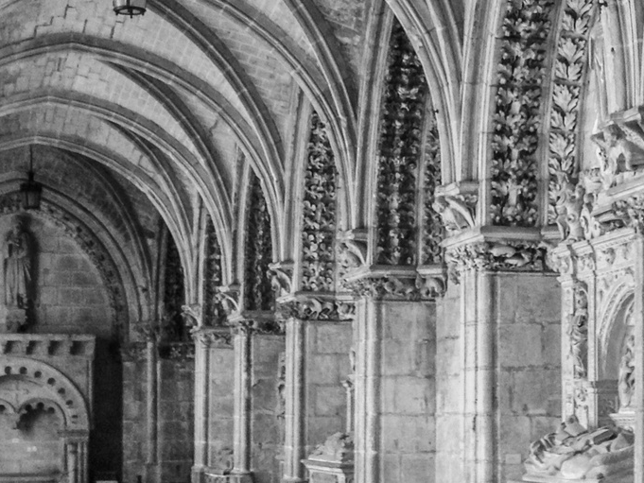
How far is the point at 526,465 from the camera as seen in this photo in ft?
36.8

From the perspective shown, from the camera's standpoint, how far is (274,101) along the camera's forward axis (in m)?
18.7

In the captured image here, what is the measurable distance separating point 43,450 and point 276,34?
15.0m

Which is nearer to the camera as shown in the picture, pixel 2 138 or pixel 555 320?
pixel 555 320

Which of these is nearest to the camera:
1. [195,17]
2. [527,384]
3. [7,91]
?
[527,384]

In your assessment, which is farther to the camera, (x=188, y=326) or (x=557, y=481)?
(x=188, y=326)

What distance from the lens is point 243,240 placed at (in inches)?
845

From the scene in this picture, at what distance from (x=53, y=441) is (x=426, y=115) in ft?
53.5

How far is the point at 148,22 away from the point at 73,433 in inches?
463

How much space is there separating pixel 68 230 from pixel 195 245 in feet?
18.1

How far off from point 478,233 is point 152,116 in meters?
10.8

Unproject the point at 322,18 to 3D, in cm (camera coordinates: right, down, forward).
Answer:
(1, -221, 1576)

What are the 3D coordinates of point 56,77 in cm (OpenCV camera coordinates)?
(-374, -230, 2229)

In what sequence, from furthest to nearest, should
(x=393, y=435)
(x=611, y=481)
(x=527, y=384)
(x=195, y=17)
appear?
(x=195, y=17), (x=393, y=435), (x=527, y=384), (x=611, y=481)

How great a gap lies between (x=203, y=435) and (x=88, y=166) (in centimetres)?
651

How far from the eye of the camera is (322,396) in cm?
1829

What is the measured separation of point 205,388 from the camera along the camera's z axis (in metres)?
24.4

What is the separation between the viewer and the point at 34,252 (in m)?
29.8

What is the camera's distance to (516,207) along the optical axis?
41.4ft

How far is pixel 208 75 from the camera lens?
1972 centimetres

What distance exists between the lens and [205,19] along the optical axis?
18.2 metres

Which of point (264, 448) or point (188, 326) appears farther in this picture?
point (188, 326)

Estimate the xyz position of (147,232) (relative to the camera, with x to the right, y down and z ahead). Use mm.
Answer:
(-3200, -154, 28962)
